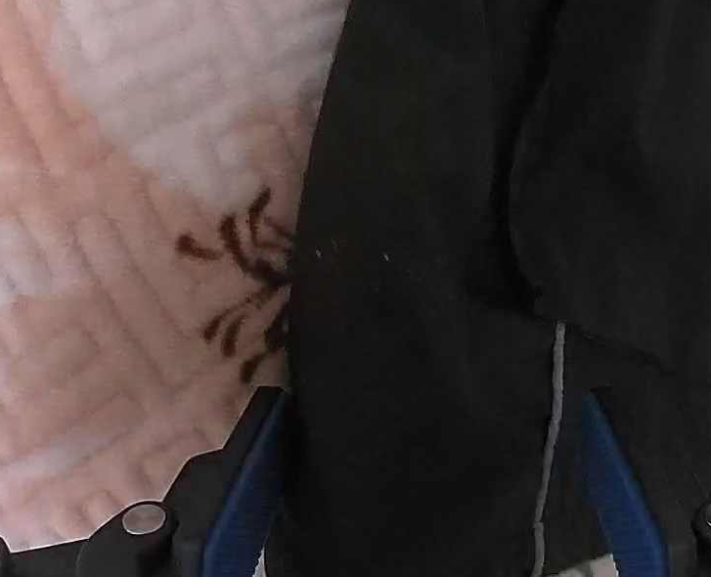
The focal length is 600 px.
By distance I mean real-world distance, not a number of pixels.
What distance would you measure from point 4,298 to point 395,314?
0.08 m

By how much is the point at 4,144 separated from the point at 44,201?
1.3cm

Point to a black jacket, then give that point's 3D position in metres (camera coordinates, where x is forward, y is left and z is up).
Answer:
[614,44], at (0.146, -0.070, 0.067)

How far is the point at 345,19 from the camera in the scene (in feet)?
0.38

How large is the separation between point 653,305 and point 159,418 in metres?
0.15

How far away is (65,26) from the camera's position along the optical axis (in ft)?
0.31

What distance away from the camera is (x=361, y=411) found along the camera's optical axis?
0.12 metres

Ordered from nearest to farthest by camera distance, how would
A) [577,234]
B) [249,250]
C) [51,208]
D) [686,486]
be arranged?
1. [686,486]
2. [51,208]
3. [249,250]
4. [577,234]

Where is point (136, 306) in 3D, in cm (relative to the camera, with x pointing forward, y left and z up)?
(11.2, 4.3, -0.4)

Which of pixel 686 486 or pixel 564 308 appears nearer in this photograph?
pixel 686 486

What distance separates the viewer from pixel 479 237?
139 mm

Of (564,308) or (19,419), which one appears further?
(564,308)

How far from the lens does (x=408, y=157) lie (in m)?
0.12

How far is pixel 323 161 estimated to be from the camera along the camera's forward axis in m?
0.12

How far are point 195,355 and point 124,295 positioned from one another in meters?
0.02

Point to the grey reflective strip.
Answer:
(550,455)

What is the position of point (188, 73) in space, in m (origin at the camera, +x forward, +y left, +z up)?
(0.108, 0.033, 0.040)

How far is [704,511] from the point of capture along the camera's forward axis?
0.232ft

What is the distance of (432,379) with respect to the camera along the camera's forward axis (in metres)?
0.13
